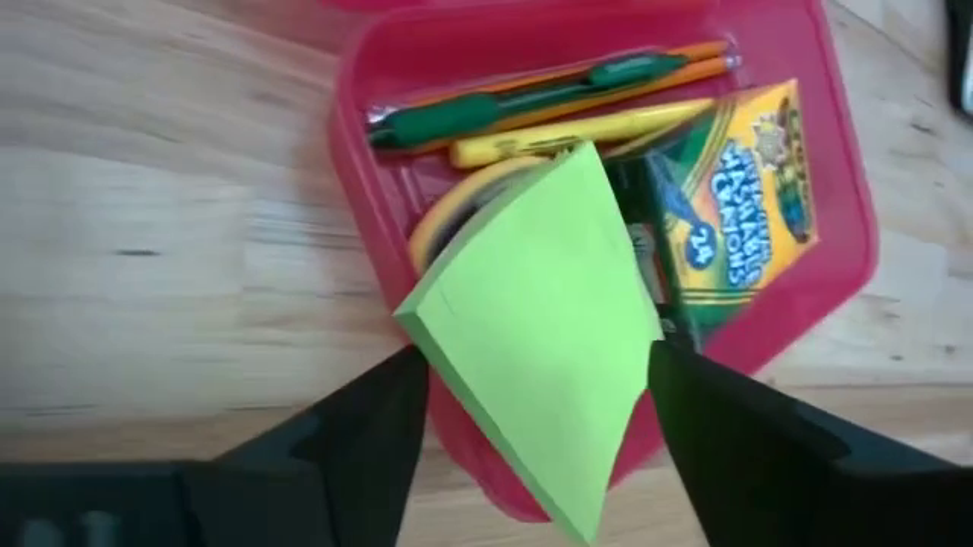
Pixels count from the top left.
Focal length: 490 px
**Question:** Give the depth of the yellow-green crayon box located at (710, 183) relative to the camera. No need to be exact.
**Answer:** 17 centimeters

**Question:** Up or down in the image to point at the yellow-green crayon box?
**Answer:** Up

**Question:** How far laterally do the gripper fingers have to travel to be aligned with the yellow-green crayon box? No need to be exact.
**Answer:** 6 centimeters to the right

